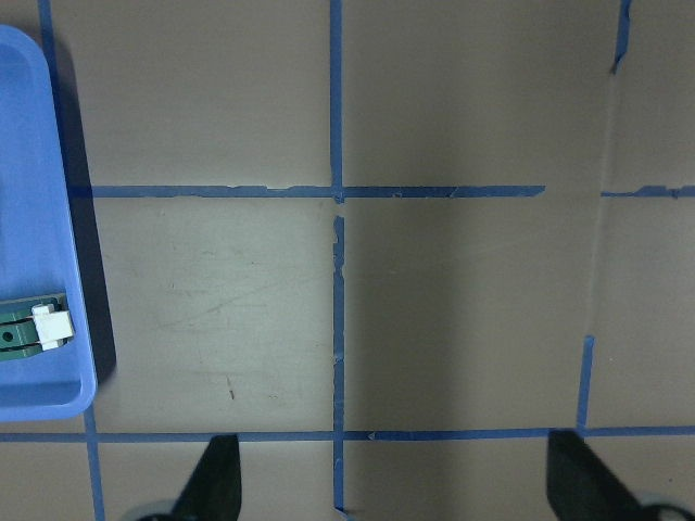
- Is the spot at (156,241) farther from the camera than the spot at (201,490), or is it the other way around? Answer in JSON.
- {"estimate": "spot at (156,241)"}
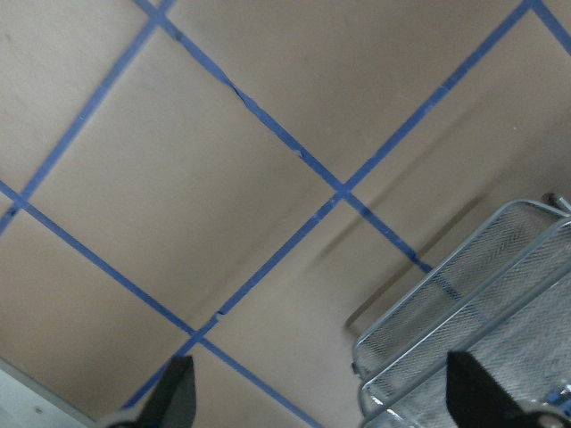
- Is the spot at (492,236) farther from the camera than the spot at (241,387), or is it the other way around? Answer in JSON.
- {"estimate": "spot at (241,387)"}
